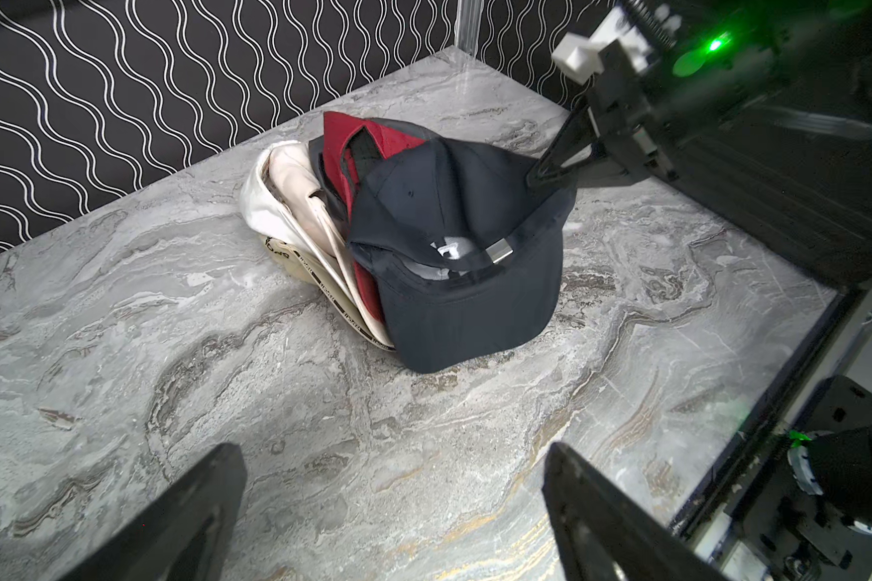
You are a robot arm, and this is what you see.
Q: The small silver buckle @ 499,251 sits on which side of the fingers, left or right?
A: Right.
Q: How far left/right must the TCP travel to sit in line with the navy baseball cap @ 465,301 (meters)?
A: 0.06 m to the right.
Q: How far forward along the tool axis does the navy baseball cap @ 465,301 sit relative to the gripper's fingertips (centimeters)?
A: 18 cm.
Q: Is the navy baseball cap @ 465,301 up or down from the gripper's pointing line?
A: Down.
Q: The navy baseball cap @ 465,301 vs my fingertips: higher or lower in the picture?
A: Higher.
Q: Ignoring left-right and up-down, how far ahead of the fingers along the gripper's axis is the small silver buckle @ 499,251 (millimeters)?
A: 202 mm.
